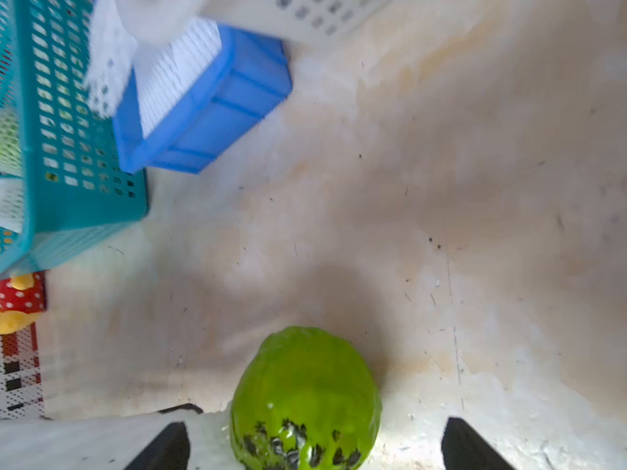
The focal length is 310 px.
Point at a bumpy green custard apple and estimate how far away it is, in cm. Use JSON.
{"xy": [307, 397], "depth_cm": 13.3}
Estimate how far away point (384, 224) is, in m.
0.17
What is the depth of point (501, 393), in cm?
14.5
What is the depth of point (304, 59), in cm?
20.4
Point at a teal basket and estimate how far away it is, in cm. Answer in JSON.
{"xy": [24, 57], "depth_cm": 23.2}
